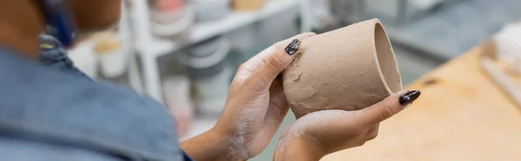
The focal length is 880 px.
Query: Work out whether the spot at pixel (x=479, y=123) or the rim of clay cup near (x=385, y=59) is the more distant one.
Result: the spot at pixel (x=479, y=123)
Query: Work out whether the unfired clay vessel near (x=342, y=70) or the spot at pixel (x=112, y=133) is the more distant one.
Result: the unfired clay vessel near (x=342, y=70)
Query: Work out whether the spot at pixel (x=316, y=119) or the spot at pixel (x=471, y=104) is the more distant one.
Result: the spot at pixel (x=471, y=104)
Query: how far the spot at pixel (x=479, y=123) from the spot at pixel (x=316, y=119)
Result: 0.269 meters
